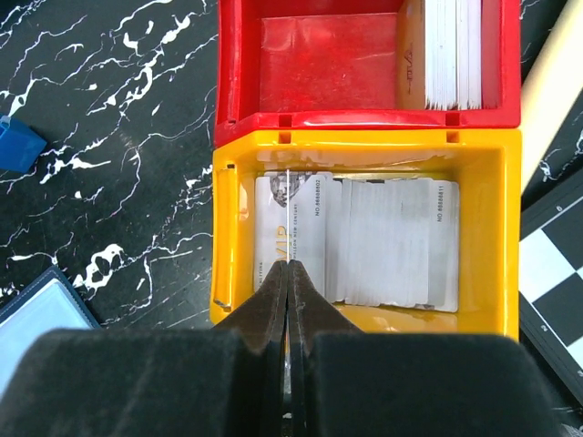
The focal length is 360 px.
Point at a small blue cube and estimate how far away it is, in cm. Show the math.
Position in the image: (21, 145)
Edges: (23, 123), (23, 172)
Size in pixels = 172 - 123 = 49 px
Real size ≈ 3.9 cm
Distance from the camera = focal length * real size / size in pixels = 360 * 3.9 / 49 = 28.7 cm
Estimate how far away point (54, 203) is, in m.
0.29
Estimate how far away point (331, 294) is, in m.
0.25
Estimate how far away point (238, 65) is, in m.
0.23
